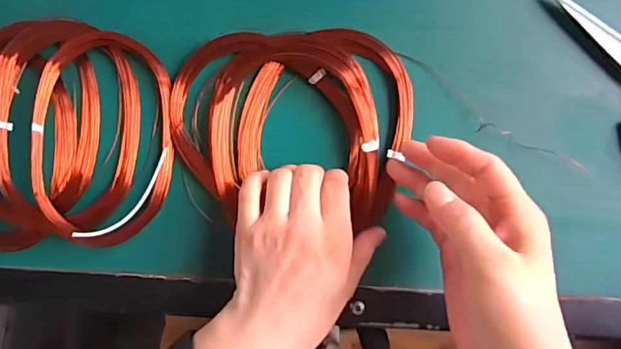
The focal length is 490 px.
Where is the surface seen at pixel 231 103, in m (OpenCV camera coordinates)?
(-0.063, -0.055, 0.368)

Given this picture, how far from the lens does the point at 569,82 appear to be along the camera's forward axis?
381 millimetres

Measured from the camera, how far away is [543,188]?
1.276 ft

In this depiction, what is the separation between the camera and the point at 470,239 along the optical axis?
0.861 feet

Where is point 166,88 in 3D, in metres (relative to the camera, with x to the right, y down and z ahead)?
(-0.114, -0.067, 0.365)

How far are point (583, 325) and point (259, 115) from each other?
0.264 meters

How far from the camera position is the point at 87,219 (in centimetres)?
35.4

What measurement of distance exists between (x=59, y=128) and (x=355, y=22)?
251 mm

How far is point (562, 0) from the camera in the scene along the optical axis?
374 mm

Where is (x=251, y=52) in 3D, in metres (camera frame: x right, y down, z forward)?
(-0.047, -0.092, 0.359)

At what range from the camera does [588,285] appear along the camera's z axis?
0.396 meters

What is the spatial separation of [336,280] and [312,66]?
0.153 m

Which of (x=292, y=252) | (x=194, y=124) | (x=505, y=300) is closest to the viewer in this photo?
(x=505, y=300)

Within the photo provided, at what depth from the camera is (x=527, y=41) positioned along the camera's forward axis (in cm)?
37.9

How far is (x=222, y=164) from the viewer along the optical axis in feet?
1.174

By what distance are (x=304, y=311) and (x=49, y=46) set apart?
0.286m

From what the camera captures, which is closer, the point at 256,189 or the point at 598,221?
the point at 256,189

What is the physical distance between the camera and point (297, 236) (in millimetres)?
309

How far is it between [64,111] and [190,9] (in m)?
0.131

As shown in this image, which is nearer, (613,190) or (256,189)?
(256,189)

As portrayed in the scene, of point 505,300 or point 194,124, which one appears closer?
point 505,300

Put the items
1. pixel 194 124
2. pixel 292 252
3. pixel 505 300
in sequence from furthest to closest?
pixel 194 124, pixel 292 252, pixel 505 300
